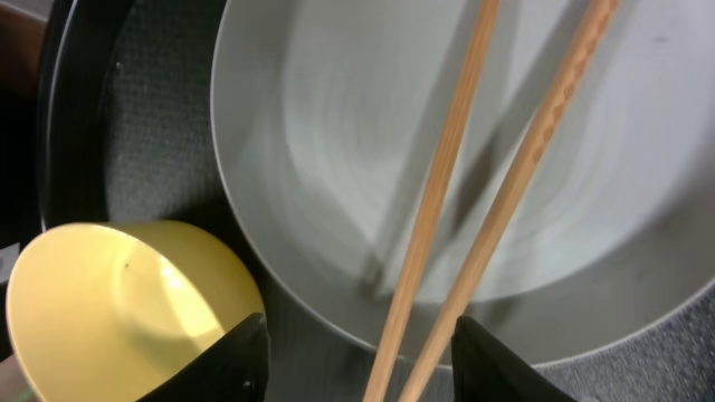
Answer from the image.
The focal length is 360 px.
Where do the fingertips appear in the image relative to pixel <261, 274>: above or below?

below

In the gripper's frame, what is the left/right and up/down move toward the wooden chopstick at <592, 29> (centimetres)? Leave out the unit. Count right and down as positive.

(+8, -7)

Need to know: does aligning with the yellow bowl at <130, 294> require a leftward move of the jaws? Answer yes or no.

yes

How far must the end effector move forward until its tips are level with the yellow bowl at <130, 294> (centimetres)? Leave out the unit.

9

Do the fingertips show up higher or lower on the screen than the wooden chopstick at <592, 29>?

lower

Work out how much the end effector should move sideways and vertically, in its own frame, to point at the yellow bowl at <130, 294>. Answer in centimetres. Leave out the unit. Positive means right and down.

(-13, +6)

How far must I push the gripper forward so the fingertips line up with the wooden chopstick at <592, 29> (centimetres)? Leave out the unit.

6

